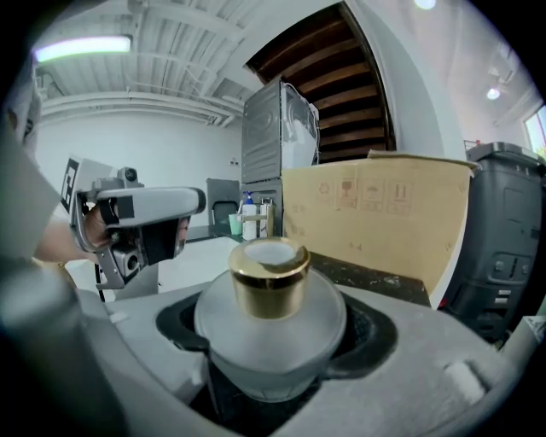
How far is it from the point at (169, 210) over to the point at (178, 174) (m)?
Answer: 2.483 metres
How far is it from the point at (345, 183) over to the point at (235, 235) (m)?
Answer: 0.512 metres
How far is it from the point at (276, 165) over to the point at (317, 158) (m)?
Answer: 0.451 metres
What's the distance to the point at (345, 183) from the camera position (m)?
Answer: 0.288 metres
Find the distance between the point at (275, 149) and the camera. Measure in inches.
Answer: 32.7 inches
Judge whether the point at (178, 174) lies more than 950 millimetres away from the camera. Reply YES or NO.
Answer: YES
